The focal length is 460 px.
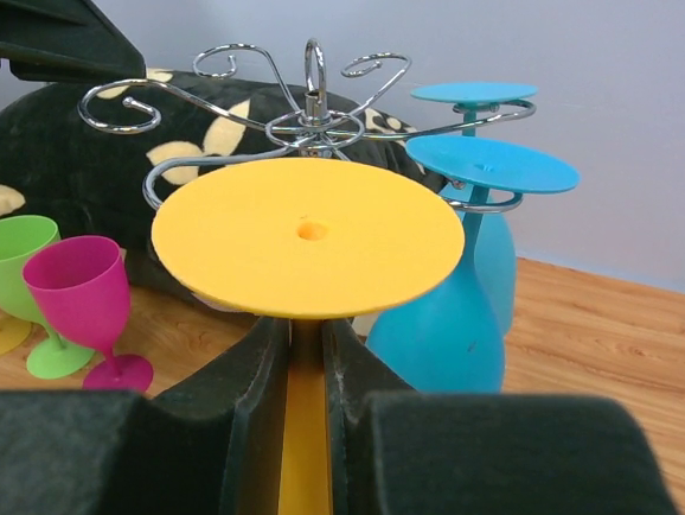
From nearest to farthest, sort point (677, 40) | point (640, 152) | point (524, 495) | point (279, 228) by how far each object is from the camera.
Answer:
point (524, 495) < point (279, 228) < point (677, 40) < point (640, 152)

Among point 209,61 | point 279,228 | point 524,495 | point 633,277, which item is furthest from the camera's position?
point 209,61

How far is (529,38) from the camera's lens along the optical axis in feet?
1.90

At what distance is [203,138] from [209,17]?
0.34 metres

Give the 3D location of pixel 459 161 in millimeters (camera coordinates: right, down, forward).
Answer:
(52, -43, 207)

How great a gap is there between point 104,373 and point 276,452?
48.3cm

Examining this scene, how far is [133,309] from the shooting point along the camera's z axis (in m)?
0.60

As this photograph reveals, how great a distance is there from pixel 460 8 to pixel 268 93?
27.2cm

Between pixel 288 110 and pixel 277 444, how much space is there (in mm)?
459

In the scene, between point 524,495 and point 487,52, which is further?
point 487,52

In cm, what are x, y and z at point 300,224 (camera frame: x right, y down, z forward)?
(-1.0, -0.8, 11.4)

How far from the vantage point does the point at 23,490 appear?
1.15 inches

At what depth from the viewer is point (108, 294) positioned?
408 mm

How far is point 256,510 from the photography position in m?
0.08

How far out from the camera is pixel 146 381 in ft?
1.66

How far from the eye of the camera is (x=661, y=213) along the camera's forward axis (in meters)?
0.64

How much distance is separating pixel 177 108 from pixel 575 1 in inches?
19.00

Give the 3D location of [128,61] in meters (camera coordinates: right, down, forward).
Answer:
(-0.121, -0.111, 0.254)

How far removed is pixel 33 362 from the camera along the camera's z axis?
518 millimetres

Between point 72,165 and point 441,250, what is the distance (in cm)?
56.2

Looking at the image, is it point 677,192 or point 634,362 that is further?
point 677,192

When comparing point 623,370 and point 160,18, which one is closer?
point 623,370

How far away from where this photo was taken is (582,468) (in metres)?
0.03
